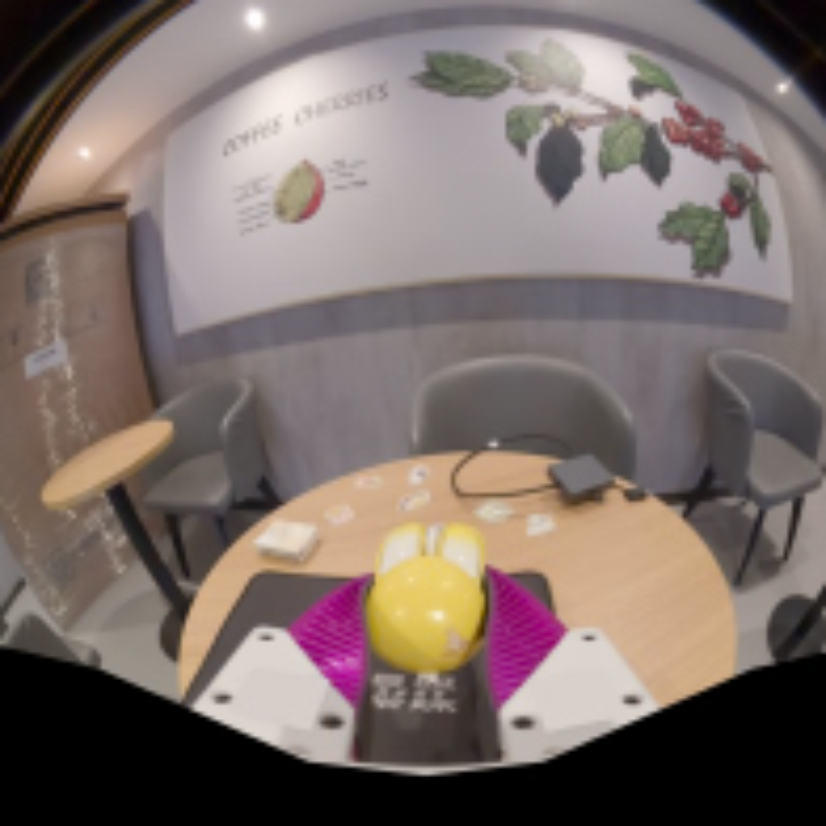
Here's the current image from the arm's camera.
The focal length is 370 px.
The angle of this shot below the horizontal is 21°.
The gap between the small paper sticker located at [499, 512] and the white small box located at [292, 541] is 18.4 cm.
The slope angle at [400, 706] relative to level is 1°.
